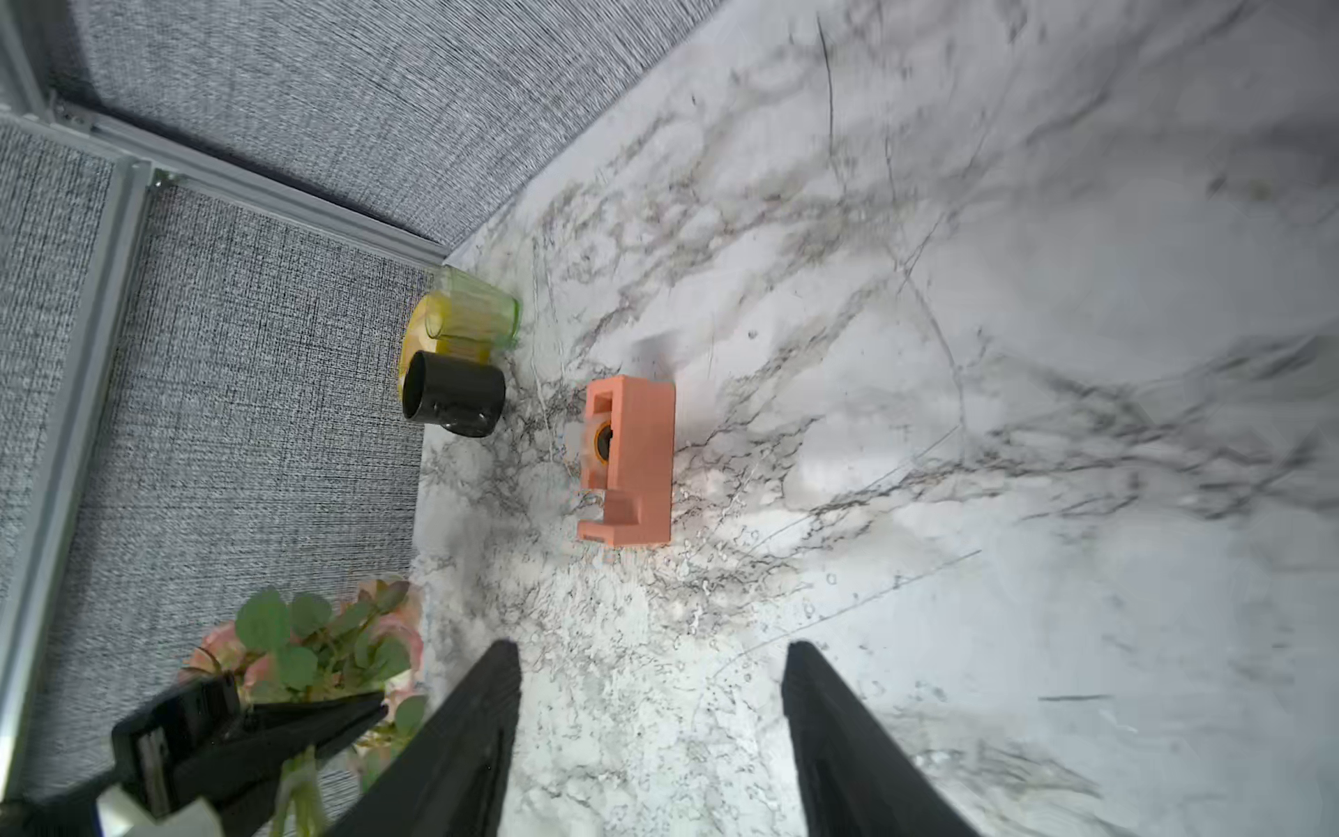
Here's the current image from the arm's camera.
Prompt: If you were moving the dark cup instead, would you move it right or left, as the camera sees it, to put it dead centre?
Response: right

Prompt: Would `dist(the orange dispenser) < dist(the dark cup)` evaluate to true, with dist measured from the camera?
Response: yes

